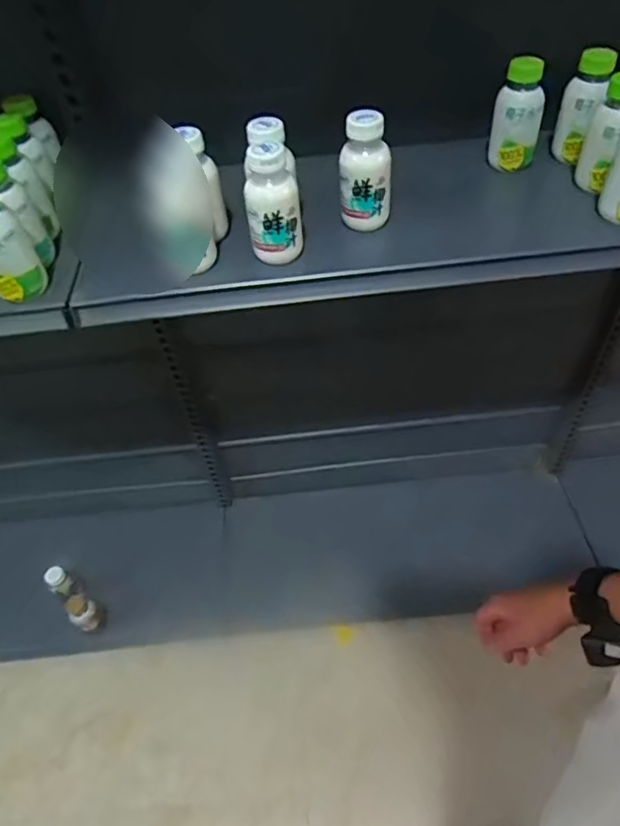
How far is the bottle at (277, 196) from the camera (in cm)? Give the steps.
Endpoints: (263, 143), (281, 265)
Real span ≈ 13.9 cm
Span in pixels = √((281 - 263)² + (265 - 143)²) = 123 px
Focal length ≈ 560 px
Distance = focal length × real span / span in pixels = 560 × 13.9 / 123 = 63.3 cm
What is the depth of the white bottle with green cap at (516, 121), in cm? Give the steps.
Endpoints: (529, 55), (506, 172)
Real span ≈ 15.4 cm
Span in pixels = √((529 - 506)² + (172 - 55)²) = 119 px
Distance = focal length × real span / span in pixels = 560 × 15.4 / 119 = 72.5 cm
